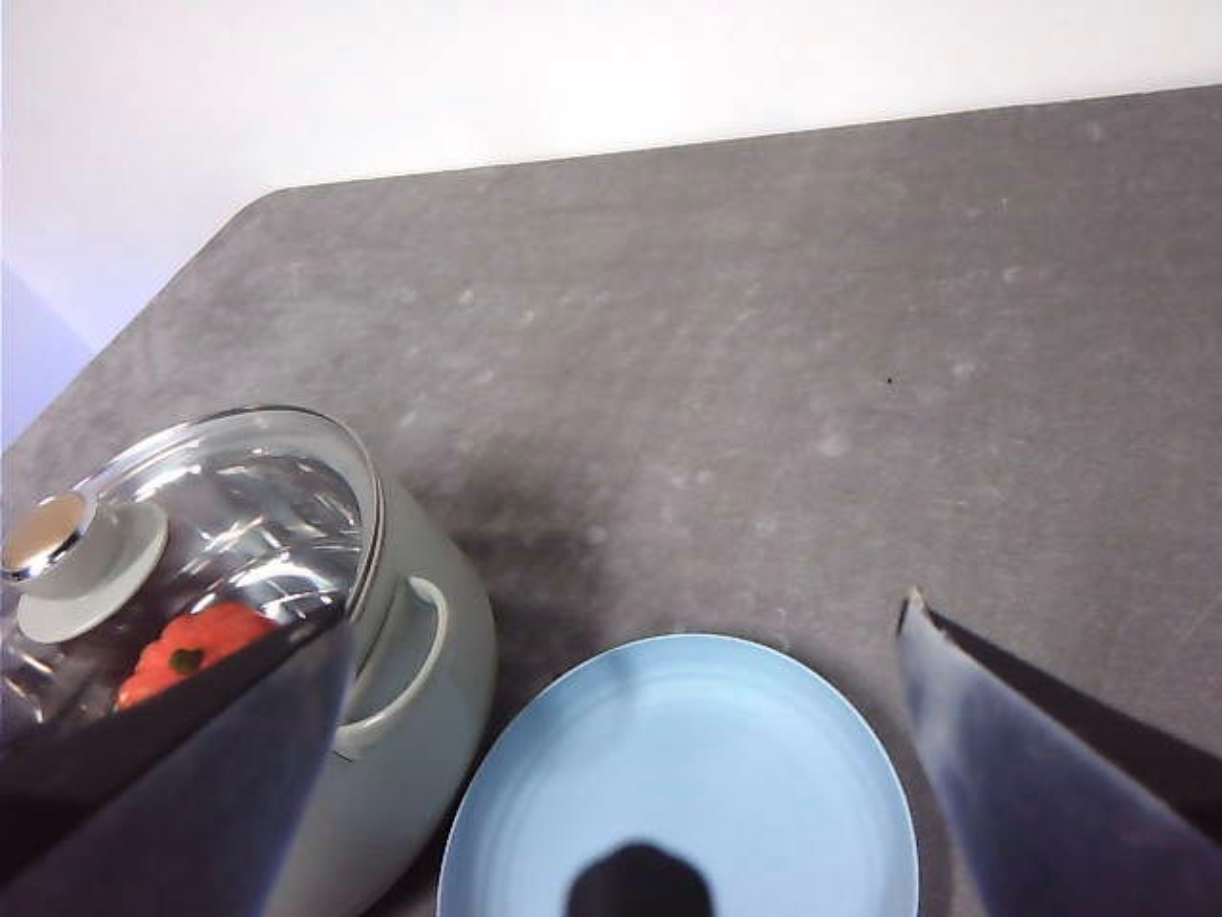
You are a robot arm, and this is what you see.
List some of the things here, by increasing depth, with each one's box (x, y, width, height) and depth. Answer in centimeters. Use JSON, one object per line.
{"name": "light blue plate", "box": [437, 634, 481, 283], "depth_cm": 39.1}
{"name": "red vegetable", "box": [115, 602, 162, 107], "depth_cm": 39.7}
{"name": "gray pot", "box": [0, 407, 495, 510], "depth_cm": 47.0}
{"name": "glass pot lid", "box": [0, 407, 384, 344], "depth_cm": 47.1}

